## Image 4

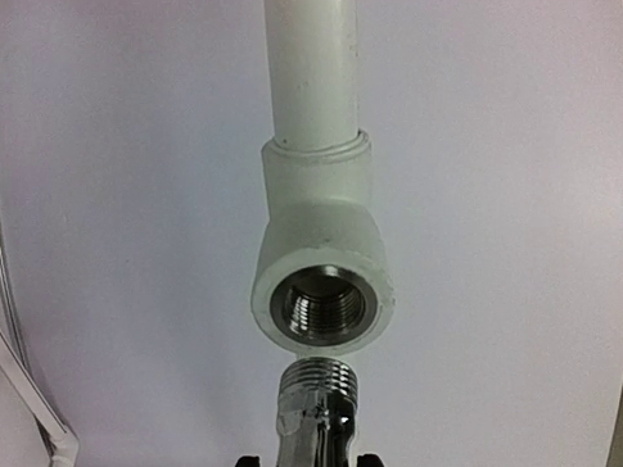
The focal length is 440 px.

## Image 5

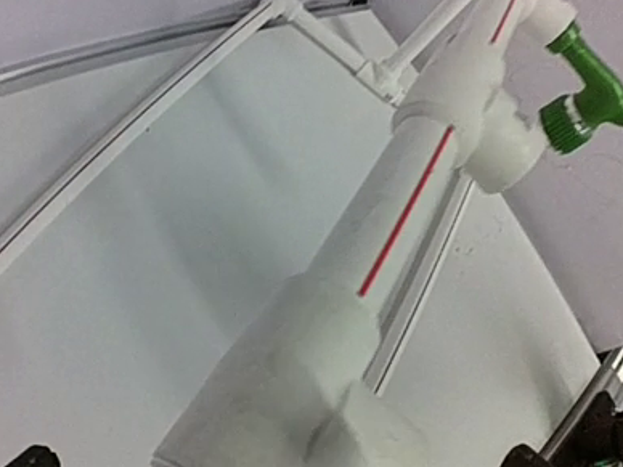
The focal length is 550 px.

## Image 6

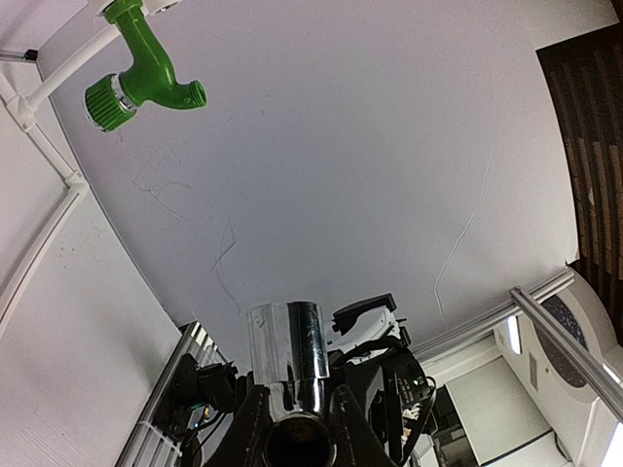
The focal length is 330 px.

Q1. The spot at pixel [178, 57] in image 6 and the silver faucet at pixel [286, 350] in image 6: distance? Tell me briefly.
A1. Around 61.2 cm, point to point.

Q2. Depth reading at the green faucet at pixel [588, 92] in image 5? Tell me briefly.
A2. I'd say 32.4 cm.

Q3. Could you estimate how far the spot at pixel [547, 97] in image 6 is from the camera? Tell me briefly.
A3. Close to 54.6 cm.

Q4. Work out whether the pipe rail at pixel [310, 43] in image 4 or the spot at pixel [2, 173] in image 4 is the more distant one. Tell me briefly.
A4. the spot at pixel [2, 173] in image 4

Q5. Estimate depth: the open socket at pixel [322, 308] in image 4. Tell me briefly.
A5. Depth: 12.0 cm.

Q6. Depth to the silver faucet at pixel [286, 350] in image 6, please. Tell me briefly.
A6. Roughly 10.8 cm from the viewpoint.

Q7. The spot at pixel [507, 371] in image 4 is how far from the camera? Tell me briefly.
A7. Close to 56.8 cm.

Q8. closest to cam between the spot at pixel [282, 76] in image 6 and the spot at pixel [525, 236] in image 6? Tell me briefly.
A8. Should be the spot at pixel [282, 76] in image 6.

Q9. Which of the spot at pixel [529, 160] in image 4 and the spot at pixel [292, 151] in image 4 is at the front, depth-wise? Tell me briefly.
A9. The spot at pixel [292, 151] in image 4 is closest.

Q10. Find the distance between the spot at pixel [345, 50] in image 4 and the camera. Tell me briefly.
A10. 11.3 cm.

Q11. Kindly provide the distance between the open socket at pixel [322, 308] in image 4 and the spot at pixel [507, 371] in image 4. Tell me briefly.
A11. 55.3 cm or so.

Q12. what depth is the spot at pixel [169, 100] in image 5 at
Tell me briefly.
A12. About 59.0 cm from the camera.

